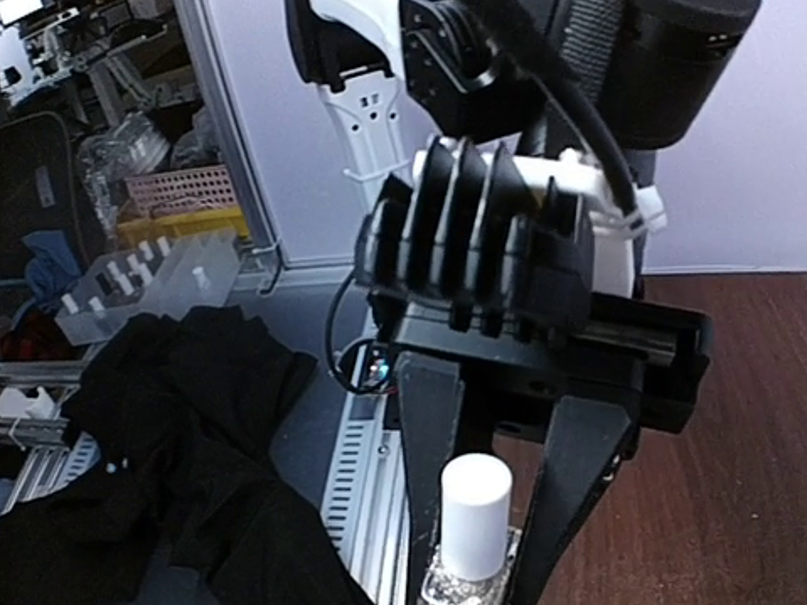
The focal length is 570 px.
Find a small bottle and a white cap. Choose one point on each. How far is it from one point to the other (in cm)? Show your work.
Small bottle: pixel (464, 588), depth ~ 13.0 cm
White cap: pixel (475, 479), depth ~ 12.3 cm
Gap in the image plane ~ 3.0 cm
Depth gap = 13.0 - 12.3 = 0.7 cm
Total distance = sqrt(gap in the image plane**2 + depth gap**2) = sqrt(3.0**2 + 0.7**2) = 3.1 cm
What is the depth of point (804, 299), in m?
0.680
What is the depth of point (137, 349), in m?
0.655
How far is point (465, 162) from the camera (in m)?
0.081
